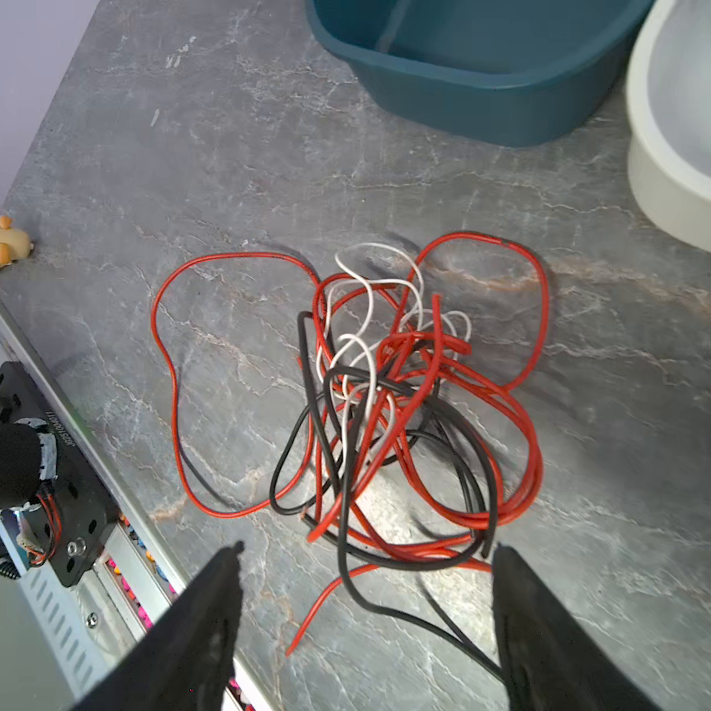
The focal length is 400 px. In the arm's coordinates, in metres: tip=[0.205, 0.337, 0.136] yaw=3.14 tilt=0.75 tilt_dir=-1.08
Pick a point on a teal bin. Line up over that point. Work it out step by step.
Teal bin: pixel (427, 45)
Spot straight below the gripper: (457, 484)
Offset right in the image ≈ -0.005 m
Offset up in the image ≈ 0.242 m
Image right, in the arm's axes = (cos(yaw), sin(yaw)) = (cos(3.14), sin(3.14)) = (-1.000, 0.002)
Image up, in the arm's axes = (-sin(yaw), cos(yaw)) = (-0.002, -1.000)
Move = offset right * image right + offset up * image up = -0.005 * (-1.000, 0.002) + 0.242 * (-0.002, -1.000) = (0.005, -0.242) m
New position = tip + move = (0.205, 0.337) + (0.005, -0.242) = (0.210, 0.095) m
Distance to move = sqrt(0.005^2 + (-0.242)^2) = 0.242 m
Lined up before the move (within 0.02 m)? 0.242 >= 0.02, so no
